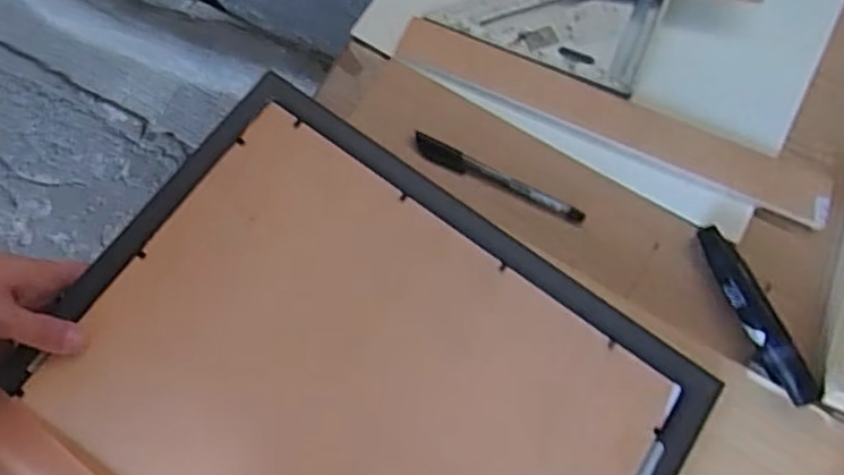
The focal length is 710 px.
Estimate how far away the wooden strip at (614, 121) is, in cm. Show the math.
Edge pixels: (406, 32), (830, 204)
Physical size across the line of sight ≈ 37.1 cm
Apparent size = √((830 - 406)² + (204 - 32)²) = 458 px
Distance from the camera = focal length × physical size / apparent size = 710 × 37.1 / 458 = 57.5 cm
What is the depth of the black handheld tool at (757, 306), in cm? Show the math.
Edge pixels: (704, 226), (807, 406)
Physical size across the line of sight ≈ 14.8 cm
Apparent size = √((807 - 704)² + (406 - 226)²) = 207 px
Distance from the camera = focal length × physical size / apparent size = 710 × 14.8 / 207 = 50.8 cm
